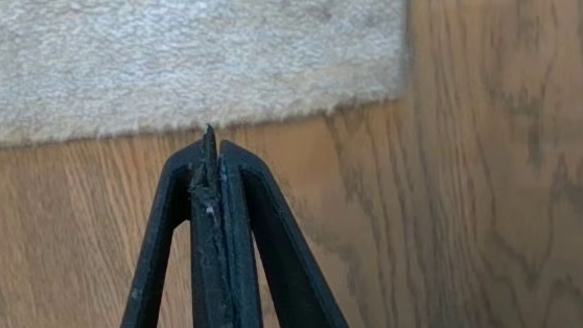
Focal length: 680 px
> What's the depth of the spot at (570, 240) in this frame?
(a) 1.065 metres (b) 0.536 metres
(b)
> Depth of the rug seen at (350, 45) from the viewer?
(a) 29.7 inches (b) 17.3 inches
(b)
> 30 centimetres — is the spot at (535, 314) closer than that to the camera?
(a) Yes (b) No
(b)
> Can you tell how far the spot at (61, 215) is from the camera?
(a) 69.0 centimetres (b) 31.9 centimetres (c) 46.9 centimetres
(c)
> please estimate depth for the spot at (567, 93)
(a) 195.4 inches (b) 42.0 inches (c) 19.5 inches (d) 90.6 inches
(c)
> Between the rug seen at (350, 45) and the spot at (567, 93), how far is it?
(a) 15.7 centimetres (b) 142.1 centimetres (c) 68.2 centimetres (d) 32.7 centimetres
(a)
